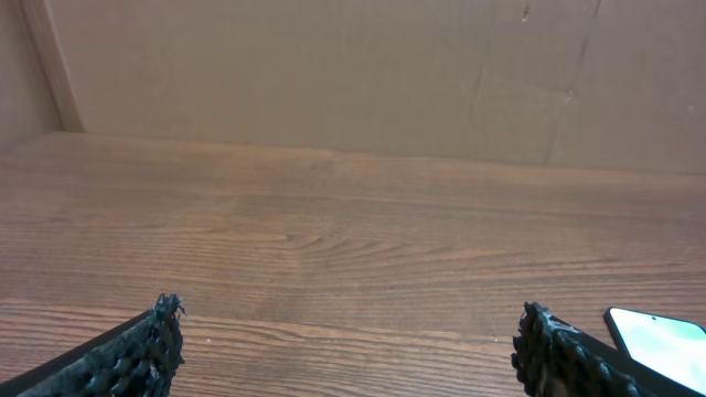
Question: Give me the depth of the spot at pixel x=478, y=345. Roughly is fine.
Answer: 0.29 m

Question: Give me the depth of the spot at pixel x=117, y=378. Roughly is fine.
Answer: 0.07 m

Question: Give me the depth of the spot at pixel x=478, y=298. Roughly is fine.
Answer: 0.34 m

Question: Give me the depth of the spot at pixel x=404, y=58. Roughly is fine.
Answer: 0.55 m

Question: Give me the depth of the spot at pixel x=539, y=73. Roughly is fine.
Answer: 0.55 m

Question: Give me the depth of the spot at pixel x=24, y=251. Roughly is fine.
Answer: 0.36 m

